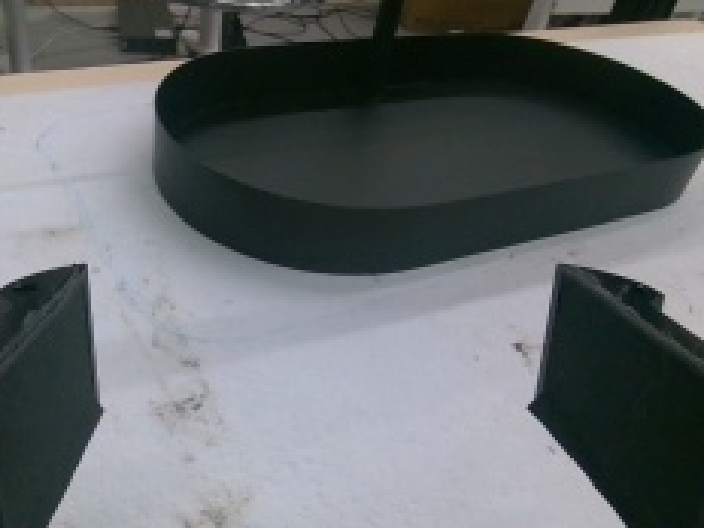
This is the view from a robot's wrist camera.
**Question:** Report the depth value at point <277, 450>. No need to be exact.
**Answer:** Around 182 millimeters.

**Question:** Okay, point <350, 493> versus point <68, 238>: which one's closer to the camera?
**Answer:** Point <350, 493>.

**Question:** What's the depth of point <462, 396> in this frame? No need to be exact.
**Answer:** Around 215 millimeters.

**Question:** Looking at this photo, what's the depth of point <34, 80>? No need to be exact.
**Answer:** Around 341 millimeters.

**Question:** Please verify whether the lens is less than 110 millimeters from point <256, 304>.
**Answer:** No.

